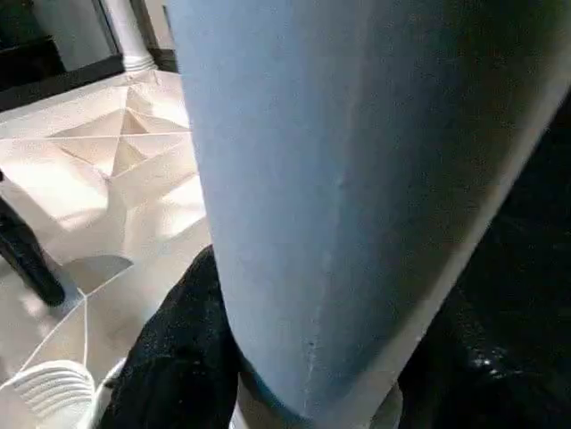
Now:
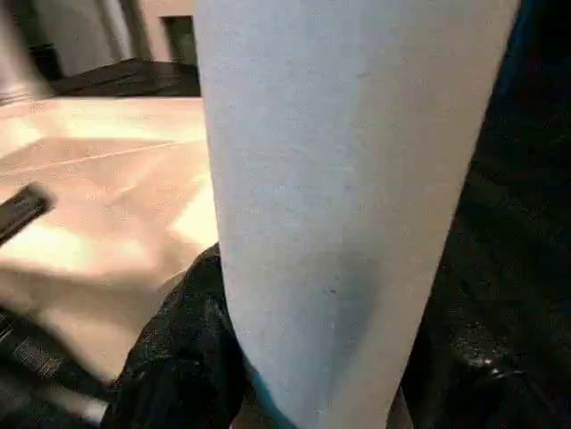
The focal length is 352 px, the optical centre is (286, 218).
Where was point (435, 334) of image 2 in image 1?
on the gripper
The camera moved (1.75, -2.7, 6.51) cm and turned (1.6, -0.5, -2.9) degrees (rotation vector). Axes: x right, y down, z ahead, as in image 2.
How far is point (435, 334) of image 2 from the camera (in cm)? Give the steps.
Same point in image 1: it moves with the camera, so can't triangulate
Depth ≈ 6.9 cm
